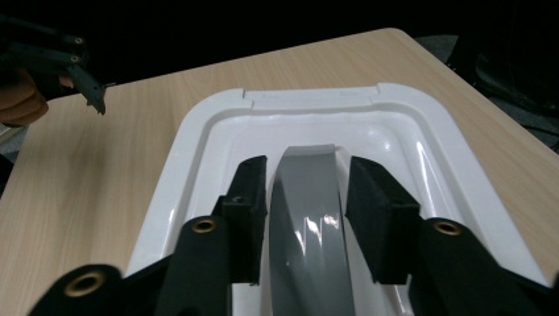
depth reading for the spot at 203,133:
18 cm
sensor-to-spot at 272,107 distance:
19 cm
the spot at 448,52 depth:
152 cm
